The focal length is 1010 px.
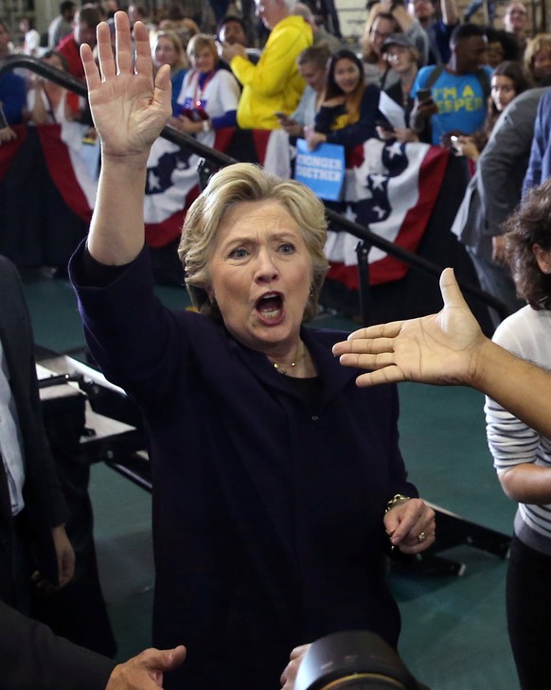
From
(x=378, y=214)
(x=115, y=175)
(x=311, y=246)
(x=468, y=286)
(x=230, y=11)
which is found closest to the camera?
(x=115, y=175)

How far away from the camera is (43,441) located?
243 cm

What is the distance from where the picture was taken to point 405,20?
7.19 m

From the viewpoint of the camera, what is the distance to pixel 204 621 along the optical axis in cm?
178

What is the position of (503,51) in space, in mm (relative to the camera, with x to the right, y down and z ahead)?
(1440, -1856, 6402)

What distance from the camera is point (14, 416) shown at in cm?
233

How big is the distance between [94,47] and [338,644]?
902 centimetres

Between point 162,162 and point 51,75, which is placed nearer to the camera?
point 51,75

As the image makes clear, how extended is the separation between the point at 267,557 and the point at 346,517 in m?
0.17

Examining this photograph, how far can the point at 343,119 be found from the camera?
638cm

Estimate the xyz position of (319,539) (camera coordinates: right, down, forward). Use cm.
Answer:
(8, 35, 179)

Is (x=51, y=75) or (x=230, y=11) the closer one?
(x=51, y=75)

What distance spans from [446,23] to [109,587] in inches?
205

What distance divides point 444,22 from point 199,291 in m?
5.91

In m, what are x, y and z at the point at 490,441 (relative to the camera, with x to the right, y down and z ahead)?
(0.44, 0.20, 2.08)

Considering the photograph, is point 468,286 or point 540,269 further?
point 468,286

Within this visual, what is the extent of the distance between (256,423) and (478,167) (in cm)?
337

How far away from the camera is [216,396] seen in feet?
5.83

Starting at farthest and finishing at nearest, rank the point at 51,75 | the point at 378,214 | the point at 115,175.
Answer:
the point at 378,214
the point at 51,75
the point at 115,175

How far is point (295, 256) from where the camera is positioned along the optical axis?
6.25ft

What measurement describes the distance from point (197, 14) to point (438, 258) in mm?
9428

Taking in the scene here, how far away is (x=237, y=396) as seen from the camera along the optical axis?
1.77m

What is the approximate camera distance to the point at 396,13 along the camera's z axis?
7.12 meters
